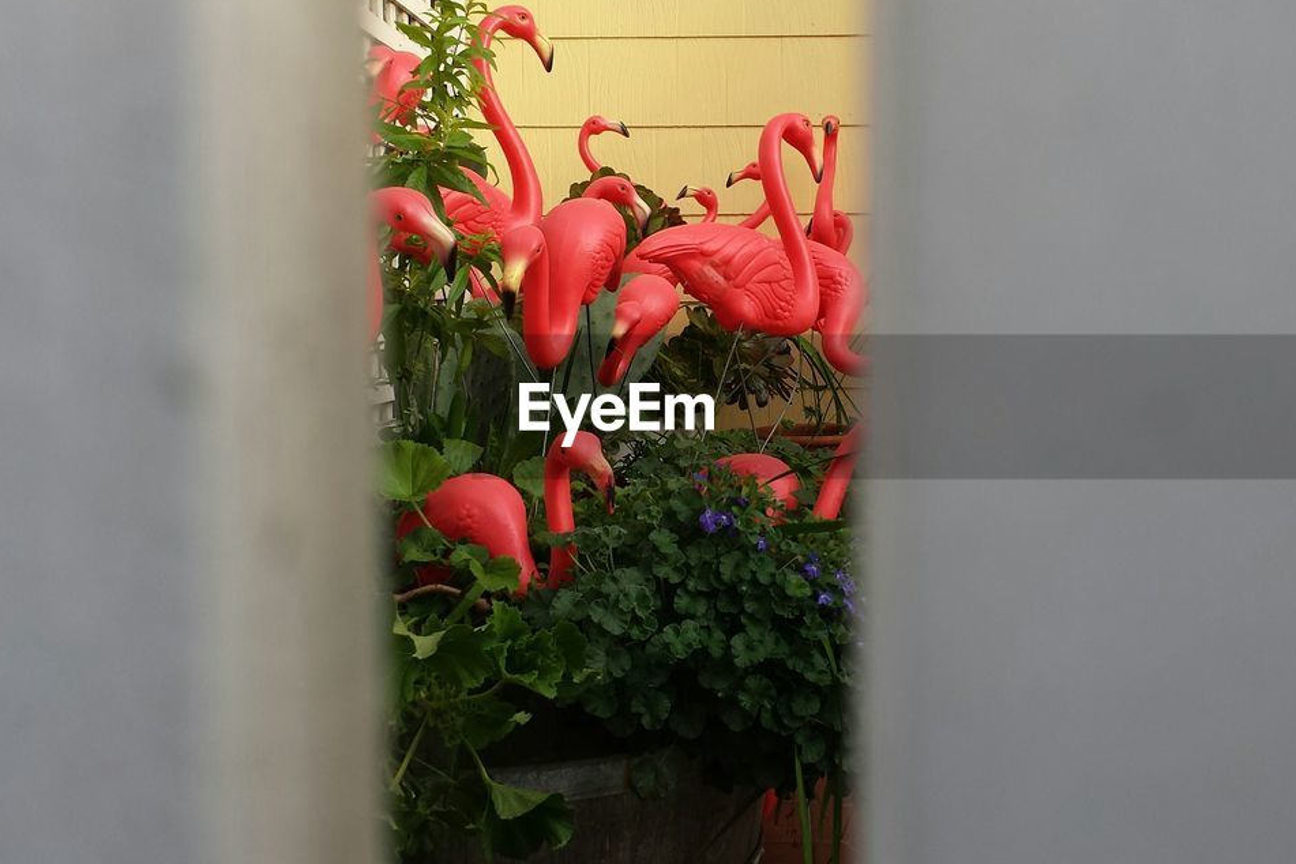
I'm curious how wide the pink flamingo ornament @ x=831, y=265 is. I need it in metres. 0.20 meters
